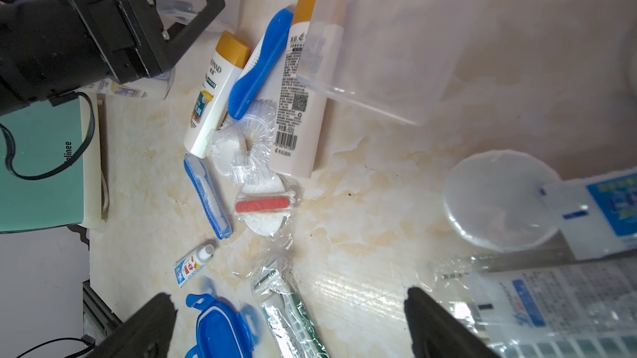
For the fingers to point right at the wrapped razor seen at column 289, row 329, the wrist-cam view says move down.
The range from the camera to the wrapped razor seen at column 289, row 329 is 19.9 cm.
